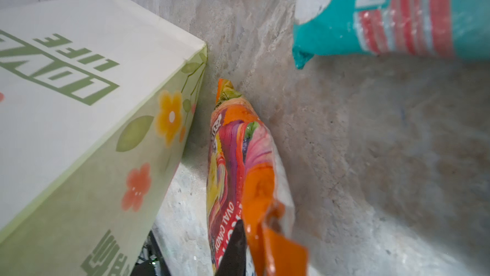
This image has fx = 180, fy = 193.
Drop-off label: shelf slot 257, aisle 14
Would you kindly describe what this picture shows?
The picture shows a pale box with flowers and green lettering on the left, an orange and pink wrapped packet in the middle, and part of a teal packet with red and white stripes at the upper right, all on a grey surface.
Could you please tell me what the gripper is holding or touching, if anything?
Dark parts that may be the gripper are at the bottom edge by the orange and pink packet, but it isn't clear whether they are holding or touching it.
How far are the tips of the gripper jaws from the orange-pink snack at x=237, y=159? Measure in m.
The fingertips are 0.035 meters from the orange-pink snack at x=237, y=159.
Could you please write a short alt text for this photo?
A colourful candy packet lies on a grey surface between a pale floral box and a teal packet.
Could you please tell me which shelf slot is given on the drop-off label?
The label gives shelf slot 257.
